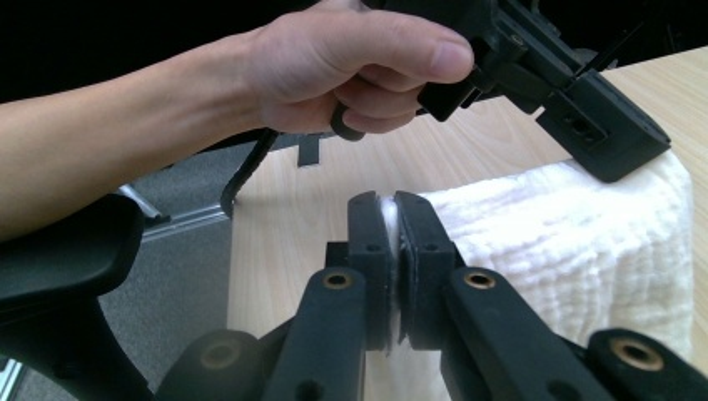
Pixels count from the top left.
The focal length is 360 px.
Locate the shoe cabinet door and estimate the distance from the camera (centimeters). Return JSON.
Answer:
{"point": null, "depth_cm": null}
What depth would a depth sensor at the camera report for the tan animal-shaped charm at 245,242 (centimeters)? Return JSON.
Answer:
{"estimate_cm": null}
